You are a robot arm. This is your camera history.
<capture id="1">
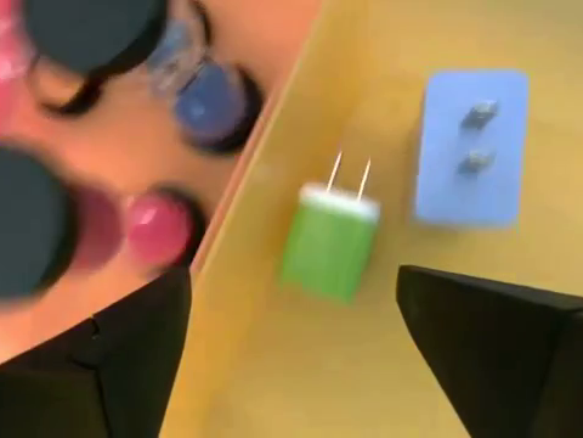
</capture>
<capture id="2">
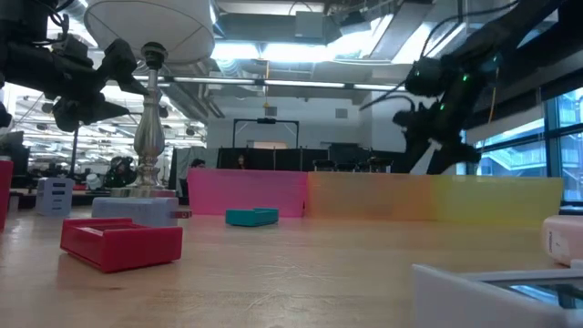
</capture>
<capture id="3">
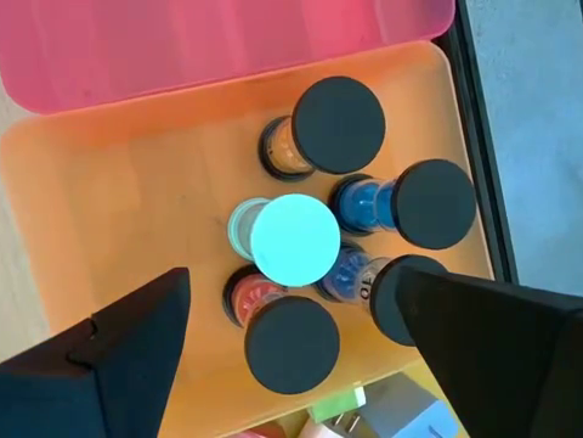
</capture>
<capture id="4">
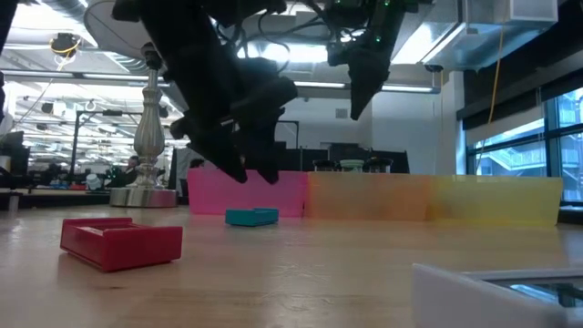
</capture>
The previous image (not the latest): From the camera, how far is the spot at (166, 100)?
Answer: 8.1 inches
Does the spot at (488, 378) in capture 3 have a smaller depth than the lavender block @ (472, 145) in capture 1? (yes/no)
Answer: yes
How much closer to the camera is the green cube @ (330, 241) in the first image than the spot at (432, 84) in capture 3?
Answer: 4.5 inches
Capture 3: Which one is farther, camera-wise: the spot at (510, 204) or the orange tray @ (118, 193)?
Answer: the spot at (510, 204)
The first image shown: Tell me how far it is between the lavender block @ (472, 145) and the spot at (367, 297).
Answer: 3.3 inches
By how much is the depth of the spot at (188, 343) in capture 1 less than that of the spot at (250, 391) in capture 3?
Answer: 4.5 inches
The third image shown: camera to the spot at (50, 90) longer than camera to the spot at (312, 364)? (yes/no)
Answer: yes
